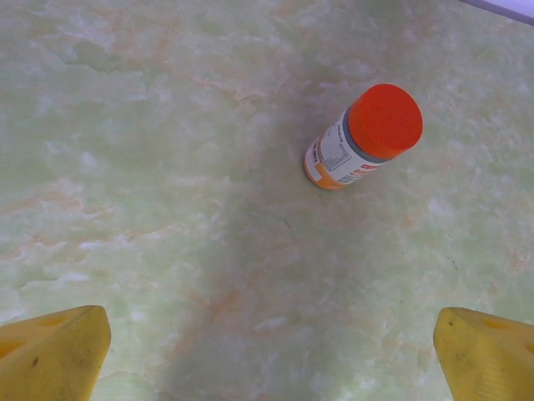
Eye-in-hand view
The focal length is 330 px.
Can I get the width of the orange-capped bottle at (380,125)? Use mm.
It's about 47 mm across.
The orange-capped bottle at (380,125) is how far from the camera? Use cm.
22.7 cm or so.
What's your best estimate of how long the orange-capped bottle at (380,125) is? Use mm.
Best guess, 112 mm.
